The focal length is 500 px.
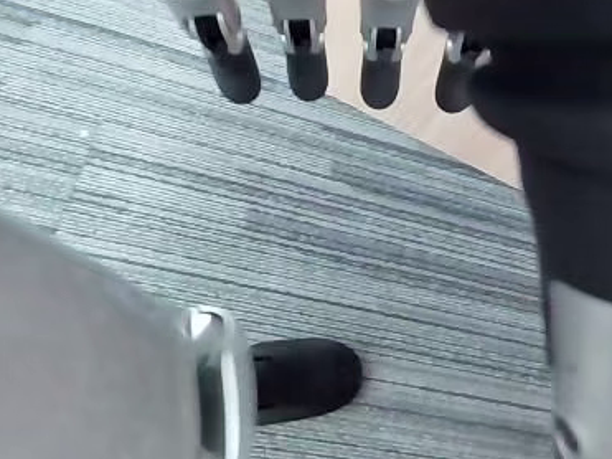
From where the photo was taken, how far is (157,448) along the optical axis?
107 mm

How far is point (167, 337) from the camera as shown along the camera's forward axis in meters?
0.121

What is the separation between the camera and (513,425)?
0.478 metres

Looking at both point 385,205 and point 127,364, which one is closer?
point 127,364

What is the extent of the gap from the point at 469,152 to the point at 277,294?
0.762 feet

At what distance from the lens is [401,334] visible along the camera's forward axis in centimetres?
48.9

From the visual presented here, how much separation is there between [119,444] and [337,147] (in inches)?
18.32

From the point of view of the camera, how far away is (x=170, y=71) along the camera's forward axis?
543mm

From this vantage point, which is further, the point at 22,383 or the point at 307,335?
the point at 307,335

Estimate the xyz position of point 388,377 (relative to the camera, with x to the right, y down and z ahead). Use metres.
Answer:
(0.080, 0.140, 0.475)

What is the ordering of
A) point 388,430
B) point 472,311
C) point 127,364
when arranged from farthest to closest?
point 472,311, point 388,430, point 127,364

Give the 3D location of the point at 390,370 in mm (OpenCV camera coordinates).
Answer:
(81, 134, 477)

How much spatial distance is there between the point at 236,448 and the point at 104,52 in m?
0.510

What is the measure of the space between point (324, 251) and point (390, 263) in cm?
6.9

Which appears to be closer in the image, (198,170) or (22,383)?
(22,383)

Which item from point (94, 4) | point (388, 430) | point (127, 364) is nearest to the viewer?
point (127, 364)

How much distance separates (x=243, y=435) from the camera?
0.133 meters

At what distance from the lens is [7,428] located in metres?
0.082

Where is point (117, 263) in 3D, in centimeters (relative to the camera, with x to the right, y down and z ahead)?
(-16.4, 2.9, 47.5)

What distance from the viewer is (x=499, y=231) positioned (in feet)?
1.761

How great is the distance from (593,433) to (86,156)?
0.514 meters

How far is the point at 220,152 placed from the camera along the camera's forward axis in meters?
0.521

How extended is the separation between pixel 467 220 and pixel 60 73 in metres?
0.443
